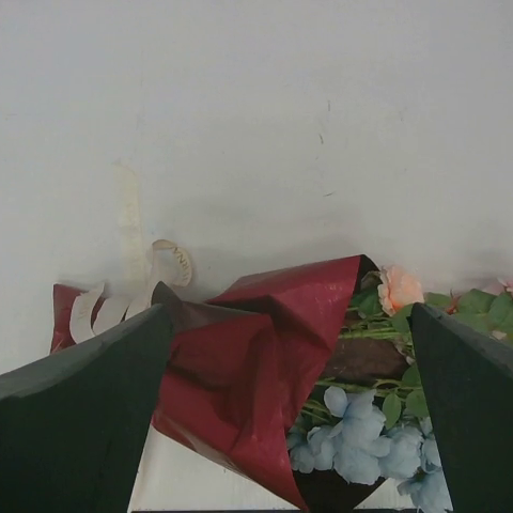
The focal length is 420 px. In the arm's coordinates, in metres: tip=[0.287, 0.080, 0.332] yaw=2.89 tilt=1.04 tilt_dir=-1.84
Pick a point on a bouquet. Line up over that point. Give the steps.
Bouquet: at (291, 385)
Going straight down, the gripper lands at: (289, 318)
Error right in the image ≈ 0.001 m
Error up in the image ≈ -0.061 m
Image right, in the arm's axes = (cos(yaw), sin(yaw)) = (cos(2.89), sin(2.89)) = (-0.969, 0.249)
Image up, in the arm's axes = (-sin(yaw), cos(yaw)) = (-0.249, -0.969)
Move = error right · image right + error up · image up = 0.001 · (-0.969, 0.249) + (-0.061) · (-0.249, -0.969) = (0.014, 0.059) m
New position = tip + move = (0.287, 0.080) + (0.014, 0.059) = (0.301, 0.139) m
Length of the move = √(0.014² + 0.059²) = 0.061 m
Already lined up (within 0.02 m)? 0.061 ≥ 0.02, so no
